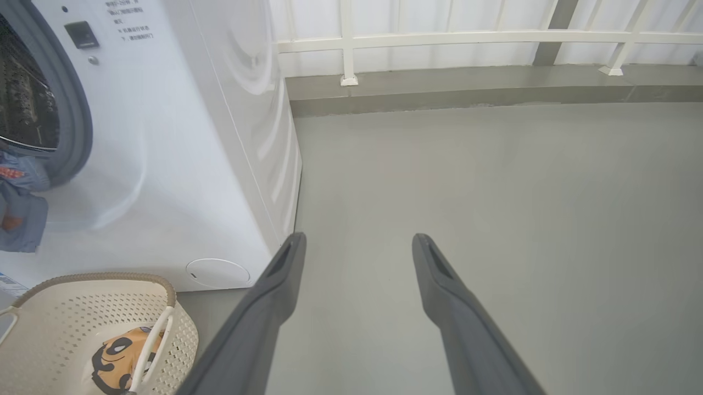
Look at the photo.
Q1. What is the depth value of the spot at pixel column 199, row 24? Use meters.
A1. 0.27 m

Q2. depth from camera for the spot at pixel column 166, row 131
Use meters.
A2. 0.29 m

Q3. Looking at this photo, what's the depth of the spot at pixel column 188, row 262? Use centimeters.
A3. 46 cm

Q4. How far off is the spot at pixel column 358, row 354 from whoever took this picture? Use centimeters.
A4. 47 cm

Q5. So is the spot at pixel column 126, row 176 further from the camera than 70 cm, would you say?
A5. Nope

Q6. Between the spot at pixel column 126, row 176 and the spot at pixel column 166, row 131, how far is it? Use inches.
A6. 5 in

